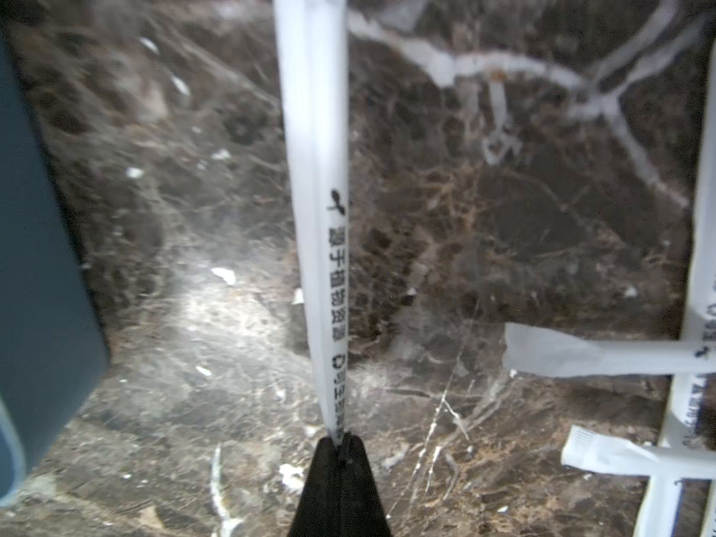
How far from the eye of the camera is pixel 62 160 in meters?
0.090

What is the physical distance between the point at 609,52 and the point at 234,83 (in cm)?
10.4

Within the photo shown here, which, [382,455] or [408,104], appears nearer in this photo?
[408,104]

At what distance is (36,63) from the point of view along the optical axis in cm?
8.2

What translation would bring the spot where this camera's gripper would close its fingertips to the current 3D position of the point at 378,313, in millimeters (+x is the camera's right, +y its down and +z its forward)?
(14, -37, 16)

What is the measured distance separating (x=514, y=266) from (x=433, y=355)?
4.1cm

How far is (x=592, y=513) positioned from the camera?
142 mm

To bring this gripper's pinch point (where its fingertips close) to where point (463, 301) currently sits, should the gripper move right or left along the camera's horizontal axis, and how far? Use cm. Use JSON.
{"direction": "right", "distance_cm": 4.4}

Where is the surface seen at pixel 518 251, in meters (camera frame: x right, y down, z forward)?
(0.053, -0.005, 0.105)

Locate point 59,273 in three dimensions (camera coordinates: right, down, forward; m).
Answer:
(-0.097, 0.001, 0.090)

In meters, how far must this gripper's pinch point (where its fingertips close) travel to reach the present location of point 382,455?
0.046

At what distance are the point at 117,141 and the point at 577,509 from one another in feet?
0.748

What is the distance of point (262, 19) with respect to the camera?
0.082 metres

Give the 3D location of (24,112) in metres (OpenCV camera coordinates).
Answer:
(-0.100, -0.043, 0.083)

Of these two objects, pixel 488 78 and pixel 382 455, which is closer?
pixel 488 78

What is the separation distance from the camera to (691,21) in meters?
0.087

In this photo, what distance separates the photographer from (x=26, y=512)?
0.452ft

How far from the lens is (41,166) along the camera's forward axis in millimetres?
87

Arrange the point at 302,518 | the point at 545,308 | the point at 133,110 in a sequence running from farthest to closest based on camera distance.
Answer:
1. the point at 545,308
2. the point at 133,110
3. the point at 302,518

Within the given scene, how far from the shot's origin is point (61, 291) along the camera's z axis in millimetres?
91

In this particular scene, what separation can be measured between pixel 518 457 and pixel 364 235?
111mm

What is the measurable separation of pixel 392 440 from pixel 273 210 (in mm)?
100

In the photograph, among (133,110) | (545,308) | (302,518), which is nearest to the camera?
(302,518)

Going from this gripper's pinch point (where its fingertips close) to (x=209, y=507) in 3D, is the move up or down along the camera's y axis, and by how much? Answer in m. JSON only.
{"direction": "down", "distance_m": 0.055}

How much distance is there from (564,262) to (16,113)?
0.572 feet

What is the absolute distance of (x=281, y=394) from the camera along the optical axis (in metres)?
0.119
